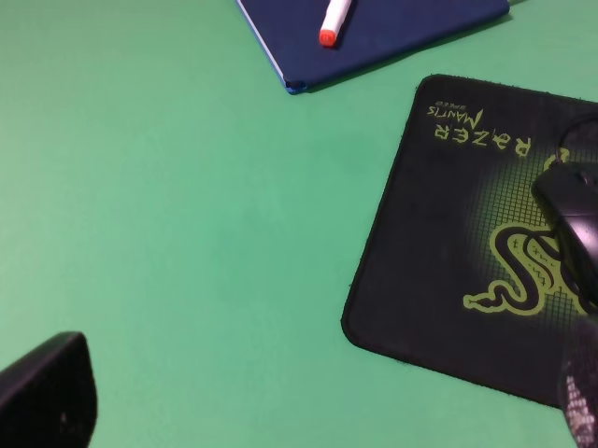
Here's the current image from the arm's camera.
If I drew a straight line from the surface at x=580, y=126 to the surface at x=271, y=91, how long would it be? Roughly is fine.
roughly 0.25 meters
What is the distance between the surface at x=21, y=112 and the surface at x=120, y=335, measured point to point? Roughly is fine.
roughly 0.24 meters
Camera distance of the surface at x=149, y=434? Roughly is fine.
roughly 0.35 meters
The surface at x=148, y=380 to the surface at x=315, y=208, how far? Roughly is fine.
roughly 0.17 meters
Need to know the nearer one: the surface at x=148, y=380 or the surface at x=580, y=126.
the surface at x=148, y=380
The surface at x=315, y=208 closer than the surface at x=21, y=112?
yes
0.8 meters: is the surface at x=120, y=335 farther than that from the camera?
no
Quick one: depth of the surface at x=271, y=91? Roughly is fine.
roughly 0.49 meters
